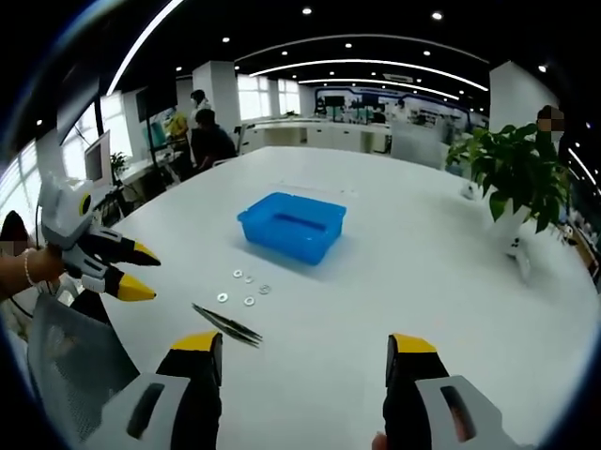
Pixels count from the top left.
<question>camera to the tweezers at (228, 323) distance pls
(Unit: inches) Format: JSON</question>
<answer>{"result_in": 9.0}</answer>
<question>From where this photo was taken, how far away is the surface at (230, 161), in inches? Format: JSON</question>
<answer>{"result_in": 36.2}</answer>
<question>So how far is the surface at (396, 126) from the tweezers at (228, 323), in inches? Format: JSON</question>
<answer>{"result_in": 69.9}</answer>
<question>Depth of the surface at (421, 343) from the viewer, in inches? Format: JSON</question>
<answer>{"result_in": 2.9}</answer>
